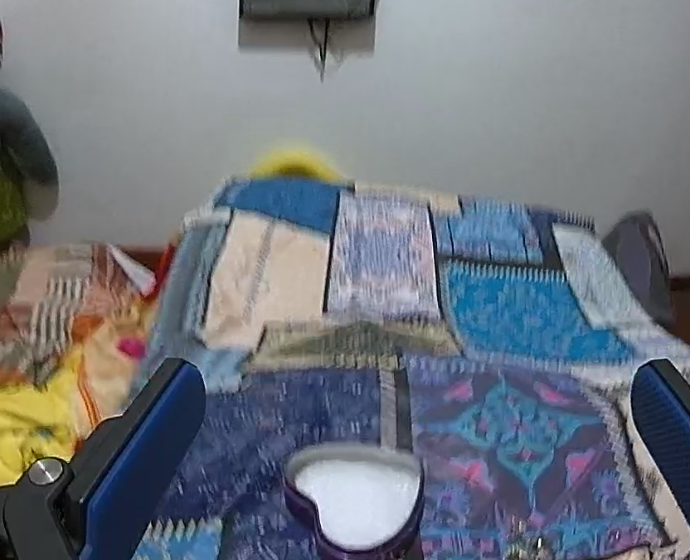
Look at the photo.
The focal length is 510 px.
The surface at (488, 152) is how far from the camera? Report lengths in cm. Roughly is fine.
155 cm
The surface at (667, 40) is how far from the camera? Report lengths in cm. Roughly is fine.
135 cm
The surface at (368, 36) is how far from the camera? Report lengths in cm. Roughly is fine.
139 cm
